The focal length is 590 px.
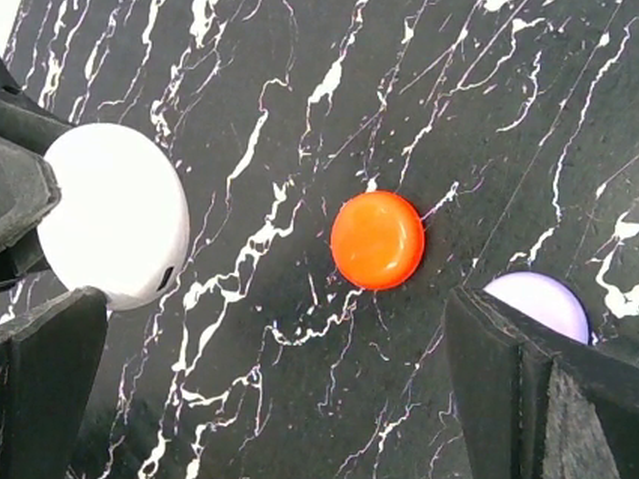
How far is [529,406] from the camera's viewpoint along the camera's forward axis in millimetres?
97

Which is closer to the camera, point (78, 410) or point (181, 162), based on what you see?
point (78, 410)

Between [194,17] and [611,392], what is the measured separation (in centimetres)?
39.3

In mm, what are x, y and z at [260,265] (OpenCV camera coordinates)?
(-36, 15, 358)

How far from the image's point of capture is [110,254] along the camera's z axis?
14.6 cm

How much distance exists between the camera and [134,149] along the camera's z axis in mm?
146

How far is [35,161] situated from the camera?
147 millimetres

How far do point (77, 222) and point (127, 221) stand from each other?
1.4 cm

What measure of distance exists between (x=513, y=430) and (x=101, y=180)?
4.28 inches

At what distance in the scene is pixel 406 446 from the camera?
296mm

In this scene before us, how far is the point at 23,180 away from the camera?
0.15 metres

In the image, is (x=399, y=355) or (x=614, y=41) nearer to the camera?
(x=614, y=41)

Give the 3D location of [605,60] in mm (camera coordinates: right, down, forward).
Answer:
(123, -77, 255)

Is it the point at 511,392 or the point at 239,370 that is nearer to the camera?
the point at 511,392

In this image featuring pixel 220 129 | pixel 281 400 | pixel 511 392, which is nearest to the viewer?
pixel 511 392

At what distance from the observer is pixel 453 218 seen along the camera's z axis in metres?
0.29

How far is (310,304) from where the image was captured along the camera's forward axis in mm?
334

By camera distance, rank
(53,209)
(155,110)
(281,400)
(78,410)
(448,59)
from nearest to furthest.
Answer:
(78,410), (53,209), (448,59), (281,400), (155,110)

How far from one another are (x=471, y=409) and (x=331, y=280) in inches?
7.97

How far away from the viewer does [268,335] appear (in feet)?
1.15

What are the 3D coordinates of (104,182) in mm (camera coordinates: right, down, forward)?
(-54, -14, 146)

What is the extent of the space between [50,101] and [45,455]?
1.525 ft

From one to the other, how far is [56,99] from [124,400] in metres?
0.26
